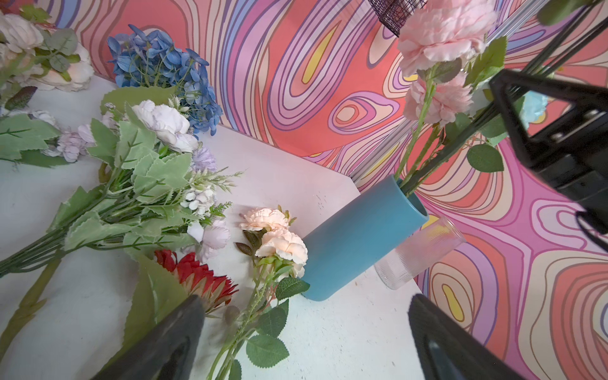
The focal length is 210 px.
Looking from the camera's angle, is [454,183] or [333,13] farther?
[454,183]

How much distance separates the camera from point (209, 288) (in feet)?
0.65

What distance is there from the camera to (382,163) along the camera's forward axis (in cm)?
86.8

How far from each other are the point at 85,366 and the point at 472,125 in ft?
1.37

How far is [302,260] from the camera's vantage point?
0.30 m

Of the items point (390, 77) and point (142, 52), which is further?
point (390, 77)

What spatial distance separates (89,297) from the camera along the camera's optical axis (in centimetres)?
18.8

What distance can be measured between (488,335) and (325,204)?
1.776 ft

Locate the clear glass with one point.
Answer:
(417,253)

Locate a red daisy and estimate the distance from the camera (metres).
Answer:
[197,276], 0.193 metres

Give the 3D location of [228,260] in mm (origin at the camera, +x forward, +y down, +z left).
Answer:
(296, 96, 109)

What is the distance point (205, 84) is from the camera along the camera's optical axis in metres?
0.39

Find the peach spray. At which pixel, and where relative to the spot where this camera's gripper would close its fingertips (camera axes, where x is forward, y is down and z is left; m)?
(280, 237), offset (0.200, 0.014, 0.035)

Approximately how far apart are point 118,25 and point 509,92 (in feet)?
1.79

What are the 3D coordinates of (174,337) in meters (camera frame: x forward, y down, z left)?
(0.077, 0.051, 0.048)

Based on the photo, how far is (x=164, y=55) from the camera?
13.21 inches

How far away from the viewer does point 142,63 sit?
33.7cm

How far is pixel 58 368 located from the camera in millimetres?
156

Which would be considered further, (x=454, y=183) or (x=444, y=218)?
(x=454, y=183)

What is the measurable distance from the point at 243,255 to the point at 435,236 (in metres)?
0.42
